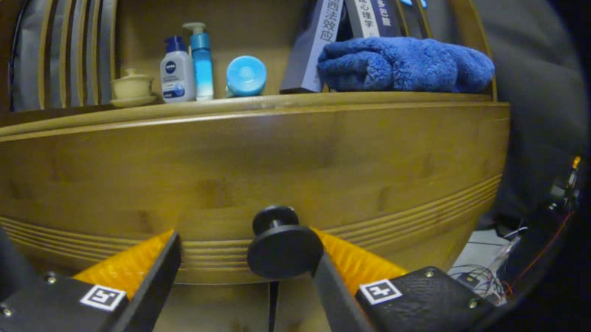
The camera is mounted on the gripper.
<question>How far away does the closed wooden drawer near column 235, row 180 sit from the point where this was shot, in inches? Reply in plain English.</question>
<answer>Looks like 5.3 inches.</answer>
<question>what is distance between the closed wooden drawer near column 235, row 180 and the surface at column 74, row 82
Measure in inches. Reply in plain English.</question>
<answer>13.5 inches</answer>
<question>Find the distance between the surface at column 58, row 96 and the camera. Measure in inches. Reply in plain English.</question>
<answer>Around 7.7 inches.</answer>
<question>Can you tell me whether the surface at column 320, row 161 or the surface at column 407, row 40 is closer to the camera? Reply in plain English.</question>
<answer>The surface at column 320, row 161, by the look of it.</answer>
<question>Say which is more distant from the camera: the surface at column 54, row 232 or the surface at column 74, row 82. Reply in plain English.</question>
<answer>I'd go with the surface at column 74, row 82.</answer>
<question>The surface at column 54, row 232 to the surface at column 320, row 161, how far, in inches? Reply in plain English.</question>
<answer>~8.3 inches</answer>
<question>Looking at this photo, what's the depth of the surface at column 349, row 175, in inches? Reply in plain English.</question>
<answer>That's 6.0 inches.</answer>
